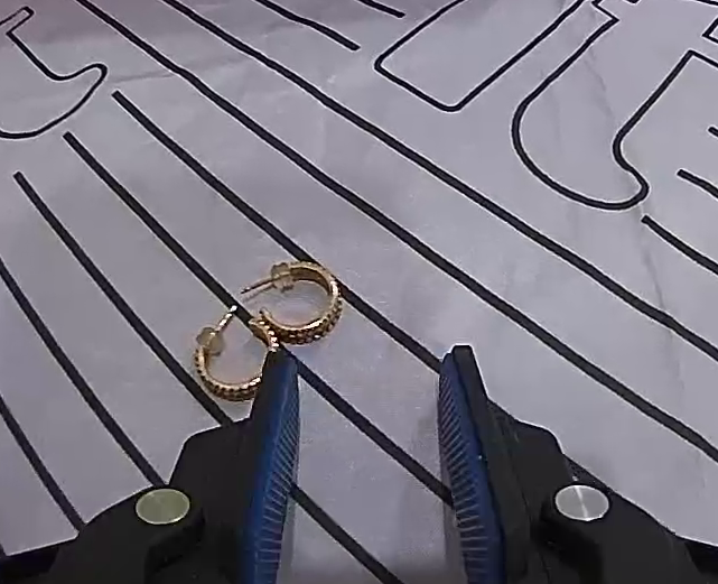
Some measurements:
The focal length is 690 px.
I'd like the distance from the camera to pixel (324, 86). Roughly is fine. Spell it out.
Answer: eighteen centimetres
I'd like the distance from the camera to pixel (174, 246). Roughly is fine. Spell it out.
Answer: sixteen centimetres
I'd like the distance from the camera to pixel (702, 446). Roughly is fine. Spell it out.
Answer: twelve centimetres
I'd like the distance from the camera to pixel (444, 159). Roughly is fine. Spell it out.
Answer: sixteen centimetres
